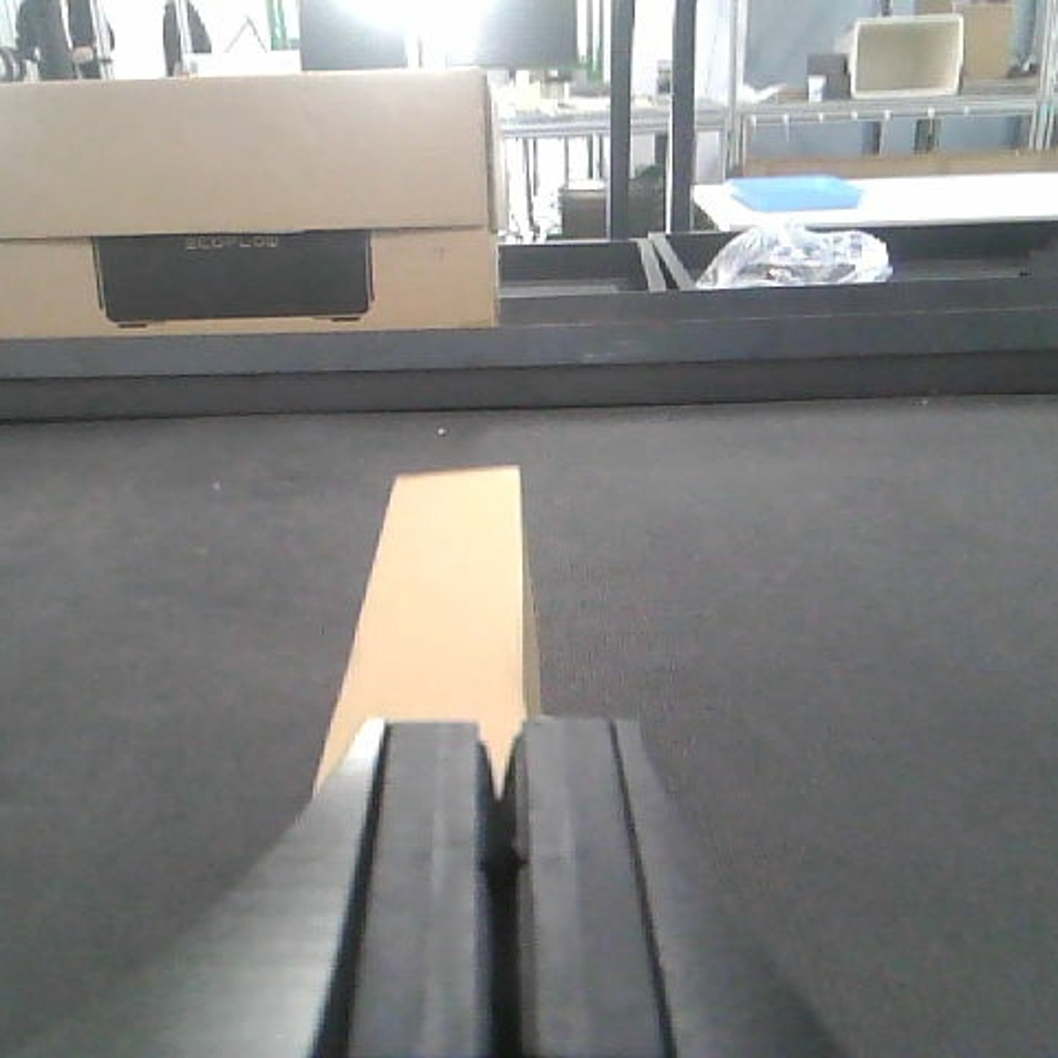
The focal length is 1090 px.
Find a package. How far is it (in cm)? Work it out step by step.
Pixel: (772, 254)
Edge pixels: (714, 258), (888, 251)
Apparent span = √((888 − 714)² + (258 − 251)²) = 174 px
Real span ≈ 26.4 cm
Depth = focal length × real span / apparent span = 1090 × 26.4 / 174 = 165.4 cm
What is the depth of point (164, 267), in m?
0.997
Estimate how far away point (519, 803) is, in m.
0.099
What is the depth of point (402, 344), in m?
0.985
